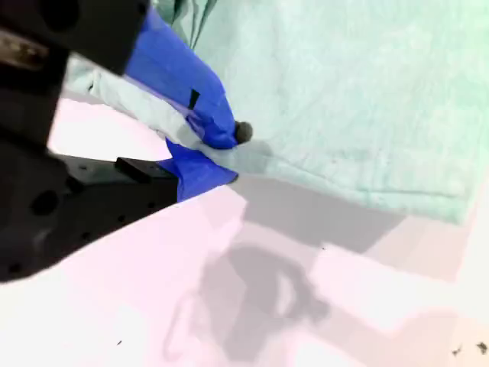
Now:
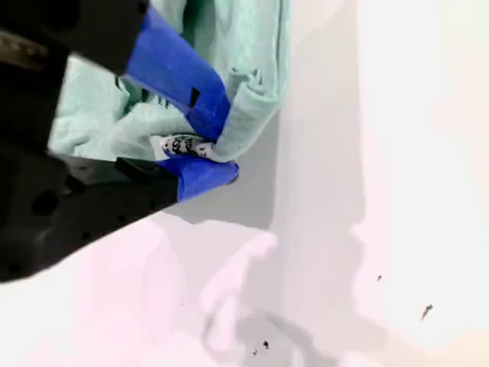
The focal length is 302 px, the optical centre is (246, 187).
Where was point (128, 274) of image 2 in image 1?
[219, 210]
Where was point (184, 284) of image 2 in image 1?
[312, 248]
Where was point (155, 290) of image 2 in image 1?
[258, 244]
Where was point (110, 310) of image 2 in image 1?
[176, 249]
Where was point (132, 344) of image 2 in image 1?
[199, 303]
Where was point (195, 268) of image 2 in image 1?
[339, 232]
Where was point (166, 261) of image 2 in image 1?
[288, 209]
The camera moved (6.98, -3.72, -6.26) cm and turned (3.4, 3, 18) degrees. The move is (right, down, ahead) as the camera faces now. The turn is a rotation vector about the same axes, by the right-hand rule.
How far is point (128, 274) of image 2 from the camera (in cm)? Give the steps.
Match in image 1: (219, 210)
Lens distortion: small
Corrected for the turn = (219, 210) rotated by (-3.4, -3, -18) degrees = (214, 238)
Parallax in x = 214 − 128 = 86 px
Pixels from centre = 214 − 246 = -32 px
Depth = (focal length × move right − pixels from centre × move ahead) / parallax = (302 × 6.98 − (-32) × (-6.26)) / 86 = (2107.96 − 200.32) / 86 = 1907.64 / 86 = 22.2 cm
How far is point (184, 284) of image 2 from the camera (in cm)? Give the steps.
Match in image 1: (312, 248)
Lens distortion: small
Corrected for the turn = (312, 248) rotated by (-3.4, -3, -18) degrees = (315, 245)
Parallax in x = 315 − 184 = 131 px
Pixels from centre = 315 − 246 = 69 px
Depth = (focal length × move right − pixels from centre × move ahead) / parallax = (302 × 6.98 − 69 × (-6.26)) / 131 = (2107.96 − (-431.94)) / 131 = 2539.9 / 131 = 19.4 cm
